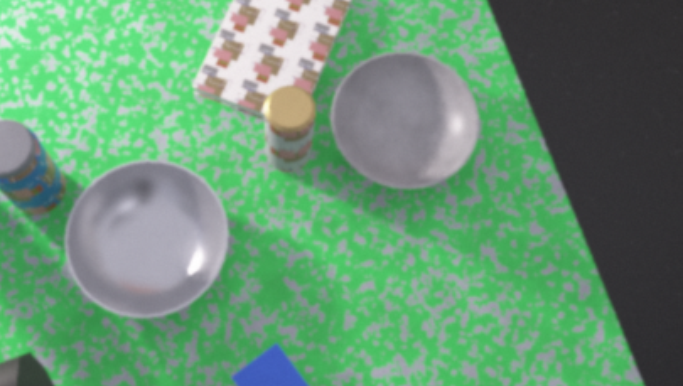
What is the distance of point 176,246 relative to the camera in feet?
3.173

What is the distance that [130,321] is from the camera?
94.3 cm

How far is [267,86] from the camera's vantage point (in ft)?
3.339

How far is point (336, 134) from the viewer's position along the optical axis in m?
0.984

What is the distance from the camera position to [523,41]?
209.8 cm

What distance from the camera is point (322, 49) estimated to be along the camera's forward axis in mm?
1038

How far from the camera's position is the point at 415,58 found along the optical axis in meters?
1.019

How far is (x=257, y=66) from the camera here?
1025mm
